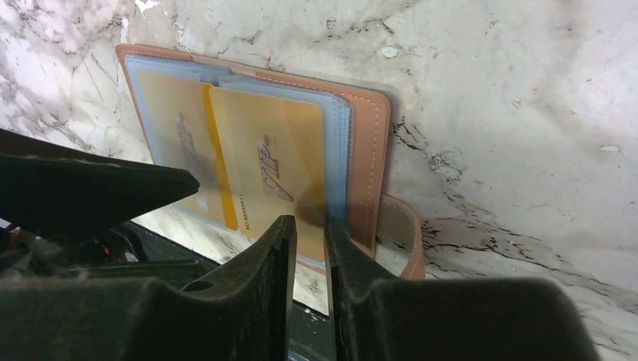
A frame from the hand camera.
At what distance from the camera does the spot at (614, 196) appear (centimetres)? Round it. around 9 cm
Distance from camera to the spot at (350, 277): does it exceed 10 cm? nope
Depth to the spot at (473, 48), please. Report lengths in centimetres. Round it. around 9 cm
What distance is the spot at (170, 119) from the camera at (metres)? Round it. around 0.17 m
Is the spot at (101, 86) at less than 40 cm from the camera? yep
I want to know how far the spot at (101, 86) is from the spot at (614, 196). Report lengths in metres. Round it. around 0.28 m
